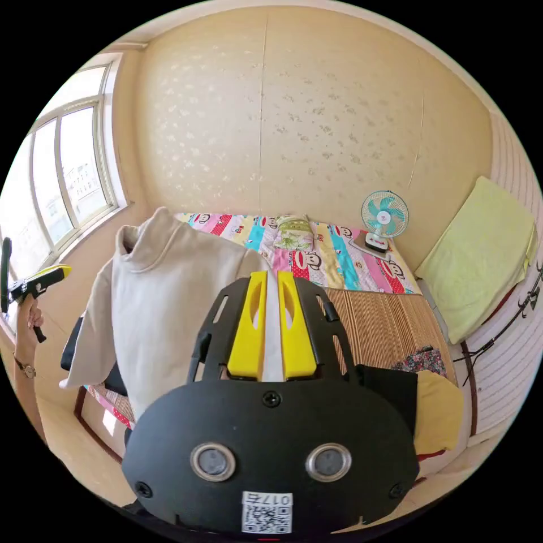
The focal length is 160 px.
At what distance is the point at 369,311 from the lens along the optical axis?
0.80 metres

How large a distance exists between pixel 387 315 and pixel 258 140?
1.68 meters

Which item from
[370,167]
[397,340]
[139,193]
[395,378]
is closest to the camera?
[395,378]

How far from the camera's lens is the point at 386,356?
0.61 meters

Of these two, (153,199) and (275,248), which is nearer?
(275,248)

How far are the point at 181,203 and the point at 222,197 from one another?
1.783 feet

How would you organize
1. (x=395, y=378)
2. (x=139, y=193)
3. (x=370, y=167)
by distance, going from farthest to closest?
(x=139, y=193), (x=370, y=167), (x=395, y=378)

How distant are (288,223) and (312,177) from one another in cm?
50.8

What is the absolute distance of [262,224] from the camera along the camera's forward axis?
147.5cm

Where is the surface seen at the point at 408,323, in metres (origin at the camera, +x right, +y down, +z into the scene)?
(0.850, 0.289, 0.725)

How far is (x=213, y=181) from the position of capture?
1414 mm

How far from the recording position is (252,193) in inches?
58.03

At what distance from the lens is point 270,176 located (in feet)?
4.39

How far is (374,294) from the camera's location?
88.4 centimetres

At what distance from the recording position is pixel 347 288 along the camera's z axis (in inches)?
36.58

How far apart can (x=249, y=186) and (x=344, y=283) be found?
1243 mm

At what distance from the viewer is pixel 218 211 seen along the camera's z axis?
1.64 meters

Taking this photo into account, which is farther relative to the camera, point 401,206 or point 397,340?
point 401,206

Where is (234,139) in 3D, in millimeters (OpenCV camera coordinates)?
(-319, -1244, 1121)

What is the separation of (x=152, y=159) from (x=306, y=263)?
2.03 meters

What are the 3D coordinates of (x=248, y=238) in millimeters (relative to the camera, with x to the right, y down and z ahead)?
(-178, -306, 1298)

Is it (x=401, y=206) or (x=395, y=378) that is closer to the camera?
(x=395, y=378)

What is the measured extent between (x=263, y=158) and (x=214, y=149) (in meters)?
0.50
